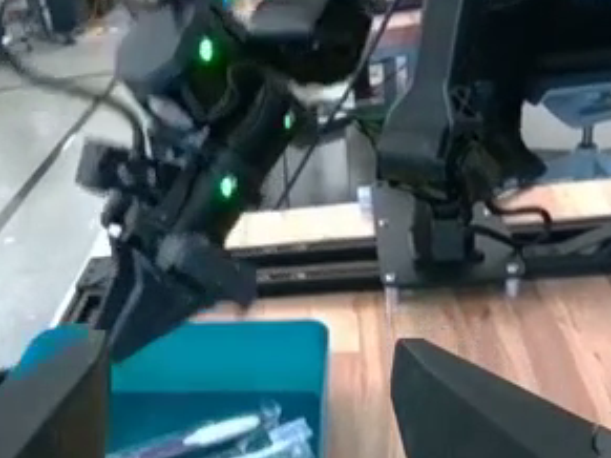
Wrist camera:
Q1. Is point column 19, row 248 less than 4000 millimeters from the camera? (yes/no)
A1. Yes

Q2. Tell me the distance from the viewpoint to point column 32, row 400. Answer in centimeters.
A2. Roughly 7.6 centimeters

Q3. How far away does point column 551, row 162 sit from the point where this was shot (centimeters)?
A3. Roughly 238.6 centimeters

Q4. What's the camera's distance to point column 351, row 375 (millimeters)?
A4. Roughly 575 millimeters

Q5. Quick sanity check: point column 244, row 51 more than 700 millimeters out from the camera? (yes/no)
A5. No

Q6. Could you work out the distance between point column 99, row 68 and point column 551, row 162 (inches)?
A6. Roughly 135.7 inches

